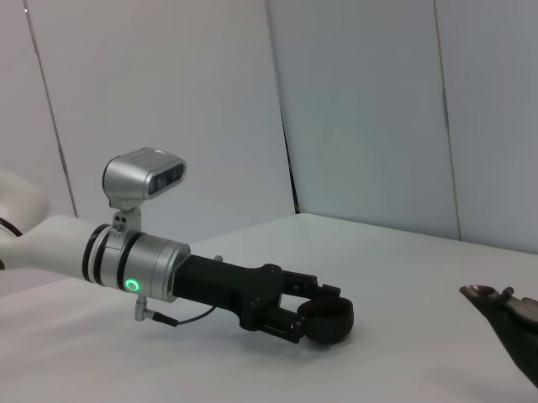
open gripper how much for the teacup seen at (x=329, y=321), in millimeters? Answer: 46 millimeters
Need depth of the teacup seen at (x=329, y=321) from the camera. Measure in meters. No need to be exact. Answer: 0.45 meters
